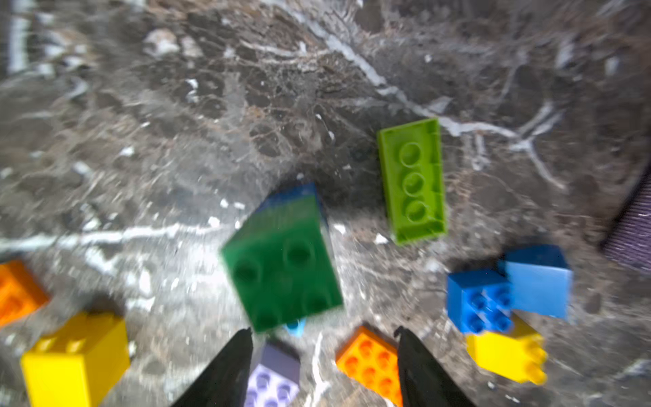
> Q: in the gripper's own frame, how should the end effector translate to align with the lime brick located at column 410, row 143 in cm?
4.9 centimeters to the right; 6.1 centimeters up.
> Tell me if the lilac brick located at column 272, row 390 is further right than the fingers. Yes or no?
No.
> The gripper should point straight at the orange oblong studded brick located at column 367, row 358. How far must it move in each in-plane direction in cm?
3.1 centimeters to the right; 7.3 centimeters down.
> The lime brick located at column 410, row 143 — how far ahead of the fingertips along the approach axis in cm?
Approximately 6.9 centimeters.
> What is the distance between the camera and the orange oblong studded brick located at column 367, row 358 in cm?
Approximately 16.2 centimeters.
> From the tips of the fingers, how far forward along the approach axis is the lilac brick located at column 272, row 390 in cm?
Approximately 2.4 centimeters.
